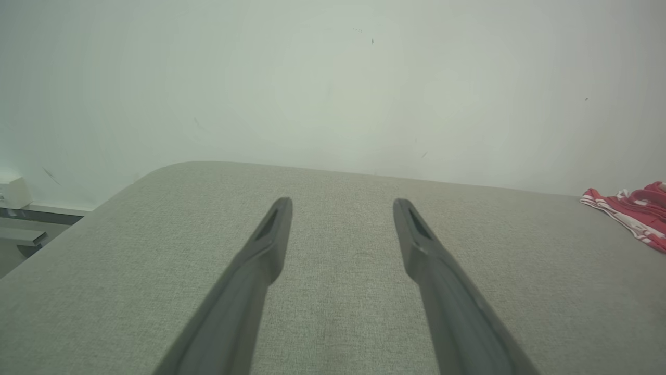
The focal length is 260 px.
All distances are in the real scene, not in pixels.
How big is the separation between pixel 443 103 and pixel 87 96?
0.878 metres

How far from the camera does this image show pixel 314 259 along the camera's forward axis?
10.93 inches

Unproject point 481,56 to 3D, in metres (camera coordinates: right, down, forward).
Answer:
(0.344, -0.331, 0.574)

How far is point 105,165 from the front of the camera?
66.8cm

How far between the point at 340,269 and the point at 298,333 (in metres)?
0.078

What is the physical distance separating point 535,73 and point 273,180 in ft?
2.208

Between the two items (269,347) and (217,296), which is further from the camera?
(269,347)

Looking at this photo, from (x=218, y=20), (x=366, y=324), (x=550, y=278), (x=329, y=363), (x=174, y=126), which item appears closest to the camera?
(x=329, y=363)

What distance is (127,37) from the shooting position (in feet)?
1.757

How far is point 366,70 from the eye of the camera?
0.584 m

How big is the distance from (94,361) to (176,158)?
0.595 metres

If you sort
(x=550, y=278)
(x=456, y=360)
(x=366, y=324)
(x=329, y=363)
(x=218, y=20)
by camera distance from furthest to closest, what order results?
(x=218, y=20)
(x=550, y=278)
(x=366, y=324)
(x=329, y=363)
(x=456, y=360)

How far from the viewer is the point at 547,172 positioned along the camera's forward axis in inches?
27.99

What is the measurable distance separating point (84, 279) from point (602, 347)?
500 millimetres

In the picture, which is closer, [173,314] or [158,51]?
[173,314]

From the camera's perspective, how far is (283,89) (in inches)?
23.51

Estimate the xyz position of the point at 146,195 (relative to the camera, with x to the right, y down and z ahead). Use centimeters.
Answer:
(-28.1, -0.5, 37.1)

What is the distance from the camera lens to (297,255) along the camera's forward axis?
0.280 metres

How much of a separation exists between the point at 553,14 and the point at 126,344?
91.4 centimetres

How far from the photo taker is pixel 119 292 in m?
0.224

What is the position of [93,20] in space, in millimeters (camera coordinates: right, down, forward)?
(-529, -391, 515)

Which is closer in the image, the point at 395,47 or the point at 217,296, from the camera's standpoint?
the point at 217,296

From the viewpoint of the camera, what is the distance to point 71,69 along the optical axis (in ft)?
1.822
